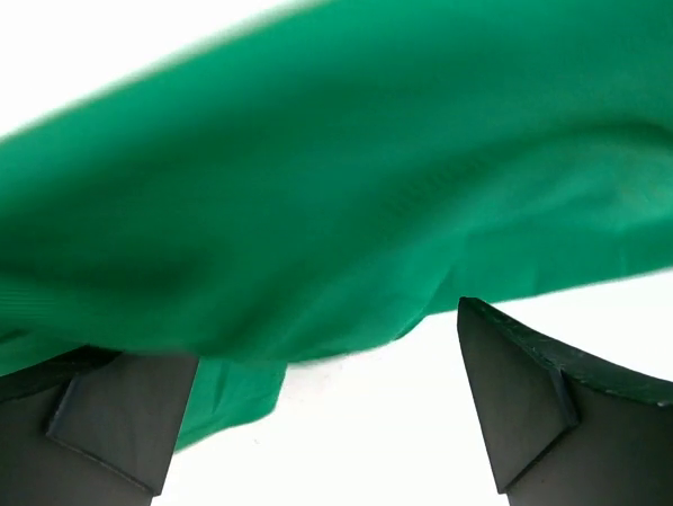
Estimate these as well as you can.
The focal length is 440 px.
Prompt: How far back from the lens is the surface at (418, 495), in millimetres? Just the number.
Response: 288

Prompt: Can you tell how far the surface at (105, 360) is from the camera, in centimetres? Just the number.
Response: 9.2

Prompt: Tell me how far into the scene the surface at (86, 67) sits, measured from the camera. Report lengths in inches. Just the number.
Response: 13.7

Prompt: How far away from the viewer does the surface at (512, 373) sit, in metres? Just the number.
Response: 0.098

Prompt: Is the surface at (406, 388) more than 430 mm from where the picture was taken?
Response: No

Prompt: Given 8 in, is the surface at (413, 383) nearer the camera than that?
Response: No

